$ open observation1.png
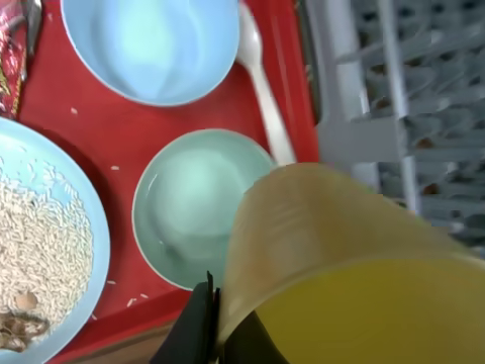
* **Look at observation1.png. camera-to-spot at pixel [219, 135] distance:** 10.0 inches
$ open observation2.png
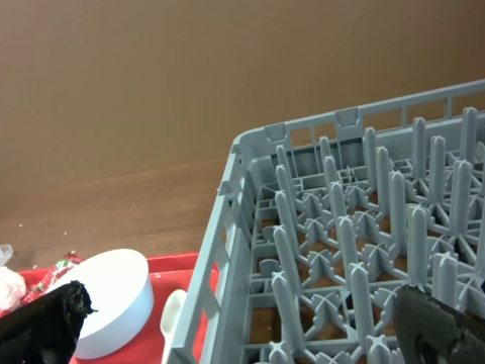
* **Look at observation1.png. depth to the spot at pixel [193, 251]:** 10.9 inches
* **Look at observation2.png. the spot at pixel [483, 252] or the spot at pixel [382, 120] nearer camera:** the spot at pixel [483, 252]
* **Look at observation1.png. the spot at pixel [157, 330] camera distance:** 10.5 inches
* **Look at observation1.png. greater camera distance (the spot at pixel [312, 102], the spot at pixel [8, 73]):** the spot at pixel [312, 102]
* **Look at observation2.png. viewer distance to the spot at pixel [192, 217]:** 19.5 inches
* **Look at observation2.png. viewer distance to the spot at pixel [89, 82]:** 24.0 inches
